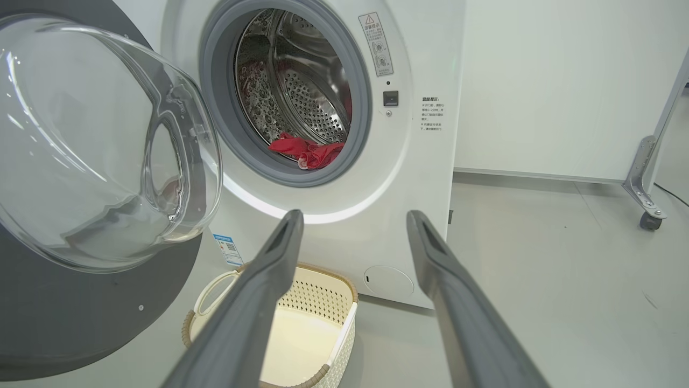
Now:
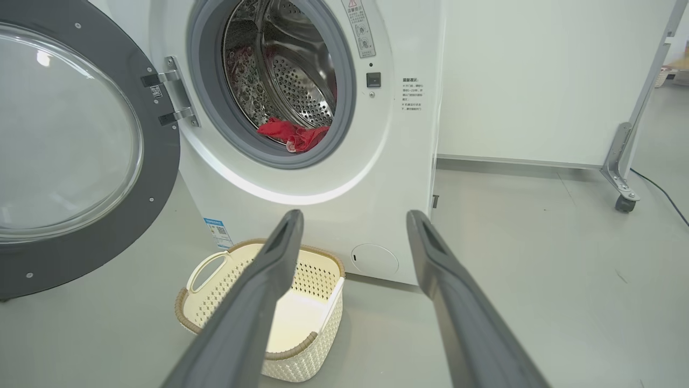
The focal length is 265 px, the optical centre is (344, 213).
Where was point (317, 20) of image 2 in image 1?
[333, 37]
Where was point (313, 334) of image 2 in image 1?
[325, 367]
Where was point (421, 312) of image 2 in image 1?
[437, 337]
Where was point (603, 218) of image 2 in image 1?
[627, 237]
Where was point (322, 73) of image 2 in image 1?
[334, 87]
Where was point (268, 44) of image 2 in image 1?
[280, 58]
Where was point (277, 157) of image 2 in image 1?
[289, 175]
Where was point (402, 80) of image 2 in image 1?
[422, 99]
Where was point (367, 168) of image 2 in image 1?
[383, 188]
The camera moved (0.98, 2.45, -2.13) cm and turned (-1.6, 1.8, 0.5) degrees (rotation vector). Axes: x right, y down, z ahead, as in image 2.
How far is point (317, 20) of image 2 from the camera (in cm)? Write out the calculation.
Match in image 1: (333, 37)
Lens distortion: small
Without the rotation = (333, 37) rotated by (1.6, -1.8, -0.5) degrees = (323, 26)
Shift in x = 323 - 317 = 6 px, too small to triangulate
Depth ≈ 37.4 cm
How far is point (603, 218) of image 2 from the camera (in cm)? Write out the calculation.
Match in image 1: (627, 237)
Lens distortion: too large to triangulate
Depth ≈ 78.8 cm
